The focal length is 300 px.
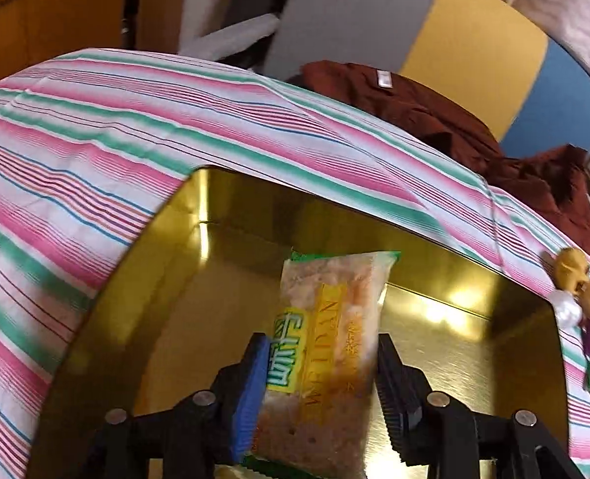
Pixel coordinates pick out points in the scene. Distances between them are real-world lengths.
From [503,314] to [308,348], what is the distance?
190mm

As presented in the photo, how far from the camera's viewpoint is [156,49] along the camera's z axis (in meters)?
0.894

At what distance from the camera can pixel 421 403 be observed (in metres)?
0.066

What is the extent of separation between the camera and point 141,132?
251mm

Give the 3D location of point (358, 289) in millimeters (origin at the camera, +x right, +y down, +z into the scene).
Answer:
(23, 18, 107)

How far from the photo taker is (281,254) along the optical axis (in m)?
0.202

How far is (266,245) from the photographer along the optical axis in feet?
0.668

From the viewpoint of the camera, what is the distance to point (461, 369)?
17.7 cm

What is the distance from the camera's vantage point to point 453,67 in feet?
2.176

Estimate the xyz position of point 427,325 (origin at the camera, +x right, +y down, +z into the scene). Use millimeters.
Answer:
(94, 61, 193)

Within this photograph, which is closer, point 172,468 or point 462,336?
point 172,468

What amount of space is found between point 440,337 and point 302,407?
0.145m

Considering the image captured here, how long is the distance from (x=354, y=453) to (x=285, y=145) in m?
0.256

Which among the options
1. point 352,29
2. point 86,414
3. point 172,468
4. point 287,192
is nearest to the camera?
point 172,468

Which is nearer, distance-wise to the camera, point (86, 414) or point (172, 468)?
point (172, 468)

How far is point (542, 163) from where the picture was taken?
636 mm

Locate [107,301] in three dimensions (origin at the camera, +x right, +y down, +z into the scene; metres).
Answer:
(-0.085, 0.026, 0.115)

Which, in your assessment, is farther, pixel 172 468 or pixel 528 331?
pixel 528 331

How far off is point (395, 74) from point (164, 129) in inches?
27.31

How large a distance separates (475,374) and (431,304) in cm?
6.5

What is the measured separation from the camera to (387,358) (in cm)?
9.0

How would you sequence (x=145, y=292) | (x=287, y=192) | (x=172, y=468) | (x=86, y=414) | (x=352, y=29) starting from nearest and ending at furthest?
(x=172, y=468)
(x=86, y=414)
(x=145, y=292)
(x=287, y=192)
(x=352, y=29)

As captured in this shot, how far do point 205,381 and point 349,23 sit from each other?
0.874m
